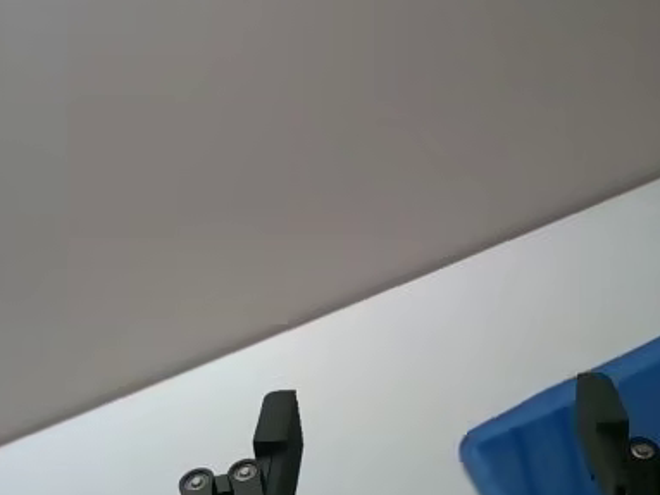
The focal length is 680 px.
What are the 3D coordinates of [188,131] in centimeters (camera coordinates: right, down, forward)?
(-9.7, -8.0, 47.5)

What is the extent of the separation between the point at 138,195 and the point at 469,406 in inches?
10.31

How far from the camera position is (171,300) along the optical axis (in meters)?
0.519

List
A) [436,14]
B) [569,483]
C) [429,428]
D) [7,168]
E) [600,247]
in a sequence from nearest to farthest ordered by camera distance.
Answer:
[569,483] < [429,428] < [7,168] < [436,14] < [600,247]

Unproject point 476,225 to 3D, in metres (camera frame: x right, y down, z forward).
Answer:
(0.124, -0.019, 0.567)

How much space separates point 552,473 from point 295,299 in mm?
281

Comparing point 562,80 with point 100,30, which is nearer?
point 100,30

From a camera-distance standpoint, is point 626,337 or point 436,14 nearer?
point 626,337

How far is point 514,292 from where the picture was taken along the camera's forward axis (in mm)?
506

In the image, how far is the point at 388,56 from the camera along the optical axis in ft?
1.620

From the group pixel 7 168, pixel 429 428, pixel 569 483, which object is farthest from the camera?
pixel 7 168

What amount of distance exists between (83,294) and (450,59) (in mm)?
317

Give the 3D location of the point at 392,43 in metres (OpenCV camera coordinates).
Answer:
(0.046, -0.151, 0.491)

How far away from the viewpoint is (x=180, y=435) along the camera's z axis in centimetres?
47.1

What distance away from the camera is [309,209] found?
20.56 inches

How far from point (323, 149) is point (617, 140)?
26.7 centimetres

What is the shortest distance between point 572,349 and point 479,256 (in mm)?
145

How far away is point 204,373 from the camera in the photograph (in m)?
0.524

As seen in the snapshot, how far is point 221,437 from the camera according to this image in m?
0.458

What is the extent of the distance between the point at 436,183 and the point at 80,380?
0.304 m

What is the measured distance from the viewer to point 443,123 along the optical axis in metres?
0.526

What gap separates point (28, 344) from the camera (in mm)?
502
